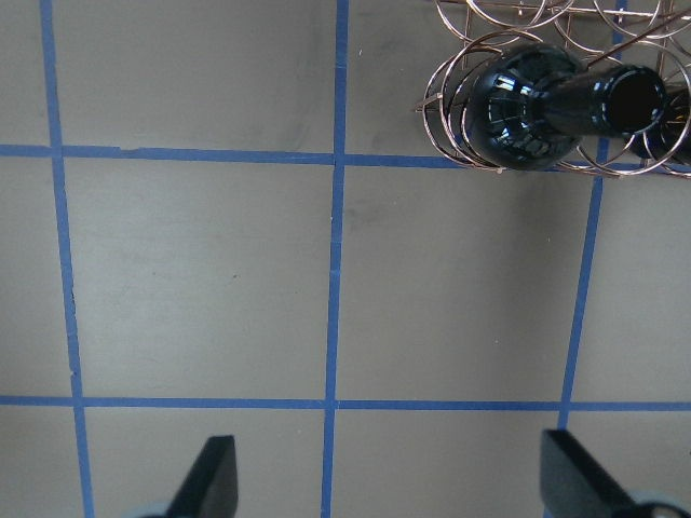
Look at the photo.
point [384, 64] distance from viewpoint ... 42.4 cm
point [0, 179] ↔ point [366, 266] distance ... 33.0 cm
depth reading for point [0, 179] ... 43.3 cm
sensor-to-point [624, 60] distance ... 43.1 cm
